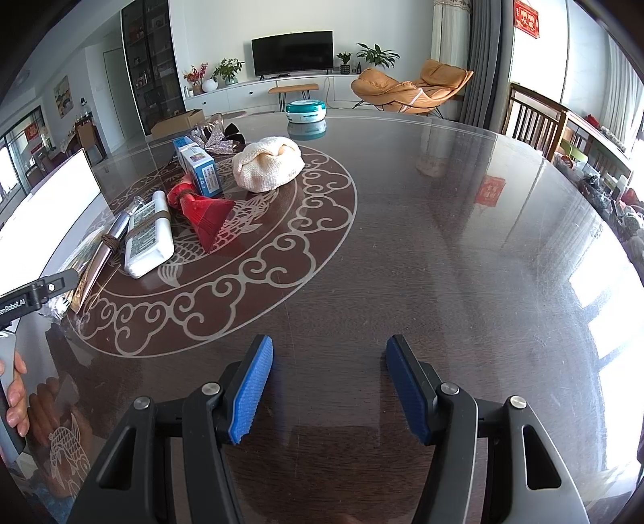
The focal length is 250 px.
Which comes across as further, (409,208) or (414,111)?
(414,111)

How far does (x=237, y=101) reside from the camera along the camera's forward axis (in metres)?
2.135

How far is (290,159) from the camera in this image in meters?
0.196

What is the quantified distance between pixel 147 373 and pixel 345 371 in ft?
0.399

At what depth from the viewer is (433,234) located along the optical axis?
0.184 metres

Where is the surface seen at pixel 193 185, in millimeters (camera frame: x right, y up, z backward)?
(-131, 91, -209)

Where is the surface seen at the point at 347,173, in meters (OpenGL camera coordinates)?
(0.023, 0.111, -0.247)

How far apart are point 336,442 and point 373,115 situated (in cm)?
51.2

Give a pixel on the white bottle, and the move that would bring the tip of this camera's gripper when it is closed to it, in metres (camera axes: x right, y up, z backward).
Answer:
(149, 238), offset (-0.147, 0.069, -0.037)

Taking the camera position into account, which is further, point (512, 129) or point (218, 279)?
point (512, 129)

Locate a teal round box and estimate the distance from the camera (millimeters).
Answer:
(306, 111), 354 millimeters

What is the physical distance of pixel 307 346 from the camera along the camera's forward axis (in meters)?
0.130

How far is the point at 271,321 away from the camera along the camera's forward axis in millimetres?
140

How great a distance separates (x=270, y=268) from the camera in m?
0.165

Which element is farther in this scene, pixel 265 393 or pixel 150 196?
pixel 150 196

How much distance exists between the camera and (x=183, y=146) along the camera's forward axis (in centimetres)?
23.4

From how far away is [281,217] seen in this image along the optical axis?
0.657 feet

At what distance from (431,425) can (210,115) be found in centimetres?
324.8

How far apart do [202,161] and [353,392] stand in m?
0.230
